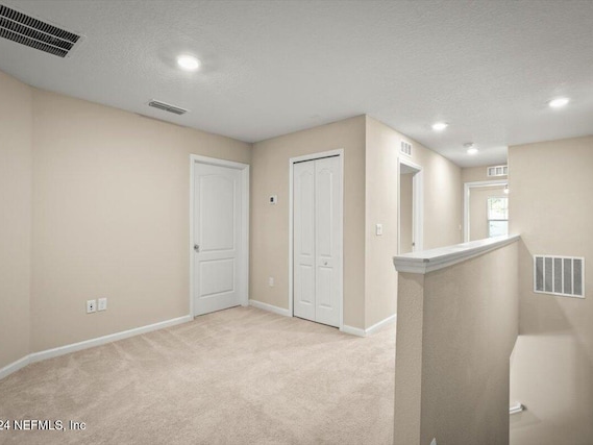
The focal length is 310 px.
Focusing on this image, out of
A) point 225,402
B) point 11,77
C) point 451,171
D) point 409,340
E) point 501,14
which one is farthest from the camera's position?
point 451,171

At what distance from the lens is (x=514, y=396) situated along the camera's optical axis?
15.6 feet

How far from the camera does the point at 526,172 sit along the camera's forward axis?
473cm

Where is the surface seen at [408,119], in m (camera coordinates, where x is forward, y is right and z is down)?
(3.69, 1.35, -1.25)

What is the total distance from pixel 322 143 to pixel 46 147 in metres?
2.90

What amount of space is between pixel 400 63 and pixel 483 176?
5.22 metres

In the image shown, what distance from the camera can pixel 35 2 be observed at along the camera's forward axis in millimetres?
1797

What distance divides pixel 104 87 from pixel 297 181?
236cm

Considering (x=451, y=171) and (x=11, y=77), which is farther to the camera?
(x=451, y=171)

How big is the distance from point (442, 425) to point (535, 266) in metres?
4.11

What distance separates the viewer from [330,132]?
3.87 meters

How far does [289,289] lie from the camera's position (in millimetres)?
4301

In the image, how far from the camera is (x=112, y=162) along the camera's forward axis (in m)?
3.42

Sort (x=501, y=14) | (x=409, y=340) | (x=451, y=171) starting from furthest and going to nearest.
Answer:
(x=451, y=171)
(x=501, y=14)
(x=409, y=340)

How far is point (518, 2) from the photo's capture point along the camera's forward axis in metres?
1.71

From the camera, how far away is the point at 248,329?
3.74m

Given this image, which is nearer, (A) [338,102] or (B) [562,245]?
(A) [338,102]

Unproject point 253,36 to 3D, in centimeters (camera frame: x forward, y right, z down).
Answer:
(208, -29, -125)

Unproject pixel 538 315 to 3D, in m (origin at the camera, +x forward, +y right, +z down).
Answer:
(4.53, 3.63, 1.39)

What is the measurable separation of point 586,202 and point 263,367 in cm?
490

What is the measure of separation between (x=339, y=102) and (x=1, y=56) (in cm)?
280

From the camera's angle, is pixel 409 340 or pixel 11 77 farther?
pixel 11 77

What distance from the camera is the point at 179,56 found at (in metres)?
2.36
